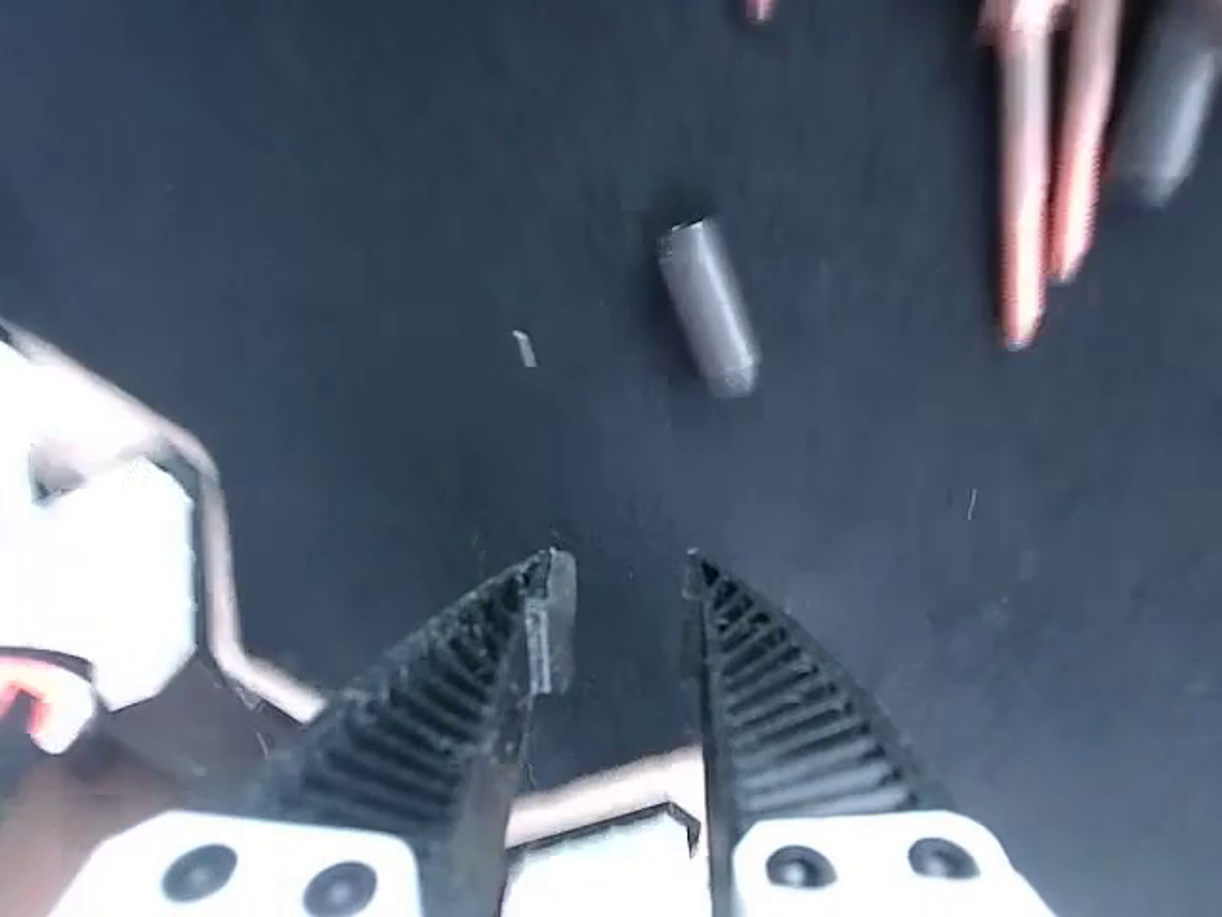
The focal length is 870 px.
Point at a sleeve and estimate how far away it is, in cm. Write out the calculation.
Pixel: (711, 306)
Opposite edges: (680, 224), (742, 397)
Apparent size = sqrt((742 - 680)^2 + (397 - 224)^2) = 184 px
Real size ≈ 4.7 cm
Depth = focal length * real size / apparent size = 870 * 4.7 / 184 = 22.2 cm
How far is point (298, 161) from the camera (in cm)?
21.5
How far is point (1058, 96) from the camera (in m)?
0.19
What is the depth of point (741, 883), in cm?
7.4
